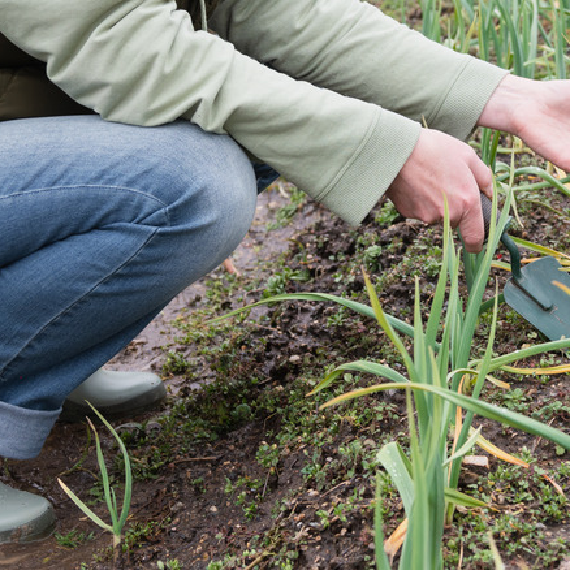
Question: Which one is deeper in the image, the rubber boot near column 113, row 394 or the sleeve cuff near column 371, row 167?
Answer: the rubber boot

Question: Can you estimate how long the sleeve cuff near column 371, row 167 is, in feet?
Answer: about 0.4 ft

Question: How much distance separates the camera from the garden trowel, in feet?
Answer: about 4.6 ft

